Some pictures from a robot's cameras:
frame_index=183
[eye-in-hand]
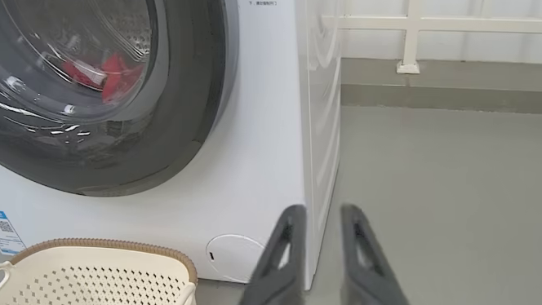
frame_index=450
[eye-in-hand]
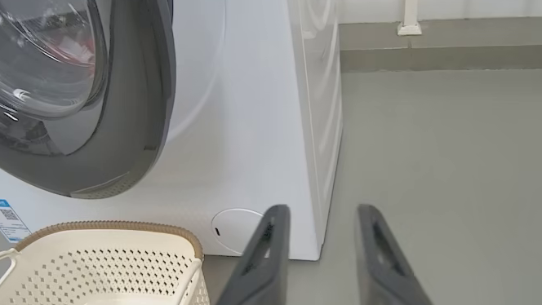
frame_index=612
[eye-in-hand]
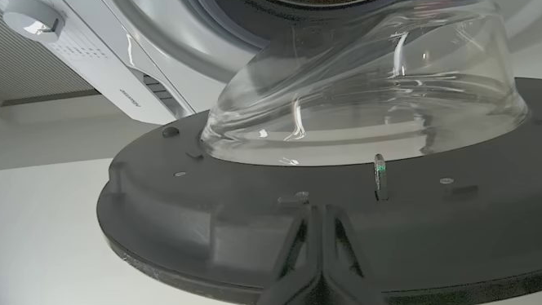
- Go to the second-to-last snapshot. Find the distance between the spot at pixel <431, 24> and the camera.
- 136.1 cm
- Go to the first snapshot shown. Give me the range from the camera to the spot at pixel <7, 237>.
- 76.9 cm
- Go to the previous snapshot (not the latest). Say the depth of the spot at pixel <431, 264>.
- 63.0 cm
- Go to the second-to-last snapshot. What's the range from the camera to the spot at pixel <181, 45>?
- 49.8 cm
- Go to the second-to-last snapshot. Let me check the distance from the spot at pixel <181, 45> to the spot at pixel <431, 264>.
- 50.0 cm
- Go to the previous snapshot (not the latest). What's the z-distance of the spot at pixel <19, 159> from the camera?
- 55.6 cm
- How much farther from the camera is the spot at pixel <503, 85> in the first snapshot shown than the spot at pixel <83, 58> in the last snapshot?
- 70.7 cm
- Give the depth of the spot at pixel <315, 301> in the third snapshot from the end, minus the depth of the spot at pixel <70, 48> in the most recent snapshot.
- 18.1 cm
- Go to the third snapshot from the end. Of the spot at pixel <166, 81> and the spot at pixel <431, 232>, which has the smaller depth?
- the spot at pixel <166, 81>
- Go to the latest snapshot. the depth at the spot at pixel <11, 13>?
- 41.9 cm
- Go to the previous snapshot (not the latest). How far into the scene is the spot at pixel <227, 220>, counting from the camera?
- 63.1 cm
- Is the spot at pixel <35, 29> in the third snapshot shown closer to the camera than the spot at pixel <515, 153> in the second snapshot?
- yep
